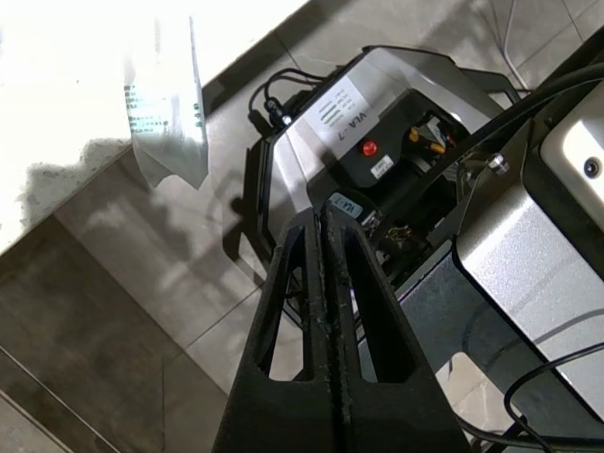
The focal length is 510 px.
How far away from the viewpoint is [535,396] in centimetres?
26.8

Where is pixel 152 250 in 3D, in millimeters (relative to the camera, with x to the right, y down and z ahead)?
(-285, 45, 952)

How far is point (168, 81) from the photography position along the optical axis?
19.2cm

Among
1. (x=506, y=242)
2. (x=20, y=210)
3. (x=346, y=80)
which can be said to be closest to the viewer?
(x=20, y=210)

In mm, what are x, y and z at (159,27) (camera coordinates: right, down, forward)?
(-54, -75, 193)

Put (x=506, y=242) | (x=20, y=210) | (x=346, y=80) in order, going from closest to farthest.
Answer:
(x=20, y=210)
(x=506, y=242)
(x=346, y=80)

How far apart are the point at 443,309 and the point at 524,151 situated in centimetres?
10.4

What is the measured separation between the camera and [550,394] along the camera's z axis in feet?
0.88

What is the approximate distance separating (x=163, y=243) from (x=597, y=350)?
80.8 cm

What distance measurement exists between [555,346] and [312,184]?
0.57m

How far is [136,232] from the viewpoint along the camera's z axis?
940 millimetres

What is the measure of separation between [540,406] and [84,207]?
2.757 ft

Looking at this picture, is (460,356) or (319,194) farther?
(319,194)

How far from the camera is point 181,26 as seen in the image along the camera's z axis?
0.20m

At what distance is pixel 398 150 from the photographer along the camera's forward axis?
0.84 meters

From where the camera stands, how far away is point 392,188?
0.85m

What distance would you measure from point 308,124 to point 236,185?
244 millimetres

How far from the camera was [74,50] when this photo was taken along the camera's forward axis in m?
0.19

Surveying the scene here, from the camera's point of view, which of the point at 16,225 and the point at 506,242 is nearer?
the point at 16,225

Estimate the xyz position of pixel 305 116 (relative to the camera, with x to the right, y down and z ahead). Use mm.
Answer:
(4, -168, 790)

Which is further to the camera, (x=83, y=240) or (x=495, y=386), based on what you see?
(x=83, y=240)

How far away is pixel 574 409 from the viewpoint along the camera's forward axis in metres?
0.27

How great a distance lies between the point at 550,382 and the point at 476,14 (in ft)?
3.04
